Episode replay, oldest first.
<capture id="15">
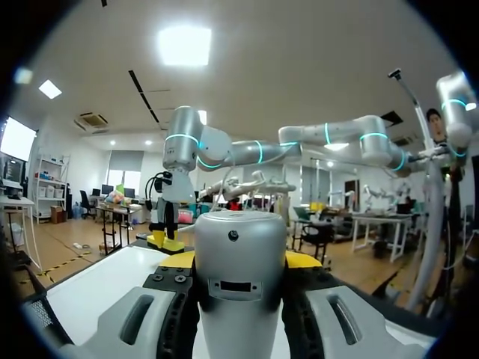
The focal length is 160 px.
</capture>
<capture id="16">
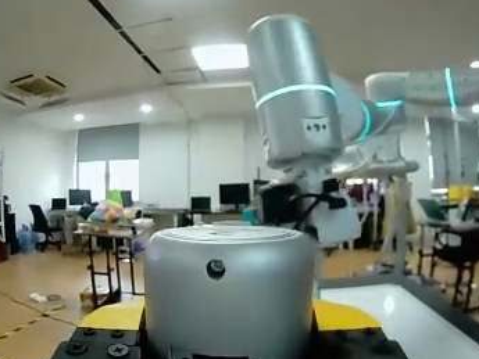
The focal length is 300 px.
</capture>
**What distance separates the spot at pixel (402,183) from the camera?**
2.2 m

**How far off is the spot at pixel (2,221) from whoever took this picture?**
3.5 m

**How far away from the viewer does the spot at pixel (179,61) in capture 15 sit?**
1.4 m

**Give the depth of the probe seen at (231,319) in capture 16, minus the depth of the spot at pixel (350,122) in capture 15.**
-0.4 m

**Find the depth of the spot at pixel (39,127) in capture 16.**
4.5 m

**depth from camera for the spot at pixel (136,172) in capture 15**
4.1 m

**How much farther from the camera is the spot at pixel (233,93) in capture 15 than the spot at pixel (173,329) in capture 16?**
2.2 m

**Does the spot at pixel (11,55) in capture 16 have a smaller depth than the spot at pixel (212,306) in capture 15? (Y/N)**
N

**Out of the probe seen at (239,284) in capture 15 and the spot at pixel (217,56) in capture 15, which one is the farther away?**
The spot at pixel (217,56) in capture 15

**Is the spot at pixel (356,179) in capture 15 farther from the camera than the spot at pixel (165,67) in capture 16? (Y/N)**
Y

